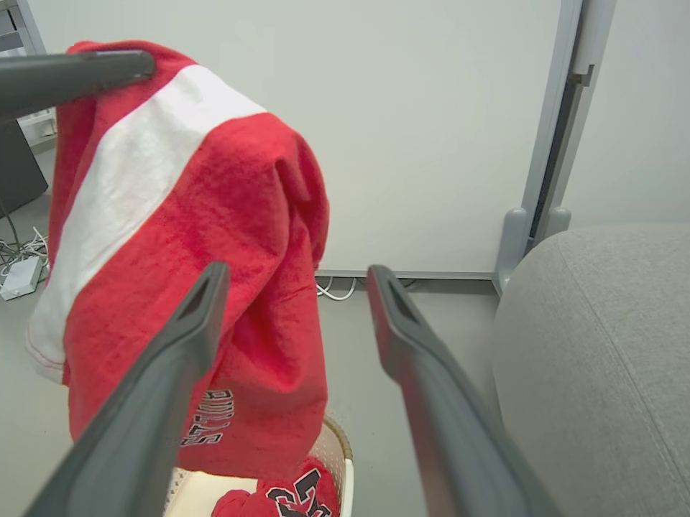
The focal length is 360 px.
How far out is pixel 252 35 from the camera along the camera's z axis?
597mm

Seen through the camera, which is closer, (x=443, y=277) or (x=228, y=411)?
(x=228, y=411)

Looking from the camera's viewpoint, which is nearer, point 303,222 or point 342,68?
point 303,222

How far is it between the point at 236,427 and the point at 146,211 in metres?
0.104

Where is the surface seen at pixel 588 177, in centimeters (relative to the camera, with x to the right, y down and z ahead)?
(45.3, -15.3, 69.8)

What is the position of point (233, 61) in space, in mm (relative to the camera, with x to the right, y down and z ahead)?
(-205, -367, 621)

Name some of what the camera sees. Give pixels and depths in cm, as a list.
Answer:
- basket [342, 445]: 42.9 cm

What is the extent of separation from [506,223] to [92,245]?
30.55 inches

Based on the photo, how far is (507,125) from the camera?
25.87 inches

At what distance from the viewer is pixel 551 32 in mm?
573

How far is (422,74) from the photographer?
2.030ft

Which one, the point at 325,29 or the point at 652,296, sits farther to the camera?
the point at 325,29

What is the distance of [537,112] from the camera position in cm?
64.1

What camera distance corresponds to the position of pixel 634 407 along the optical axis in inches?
10.85

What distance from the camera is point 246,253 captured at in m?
0.131

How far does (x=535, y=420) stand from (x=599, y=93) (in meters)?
0.549

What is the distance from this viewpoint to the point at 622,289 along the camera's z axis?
362 mm

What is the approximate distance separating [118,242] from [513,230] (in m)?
0.780
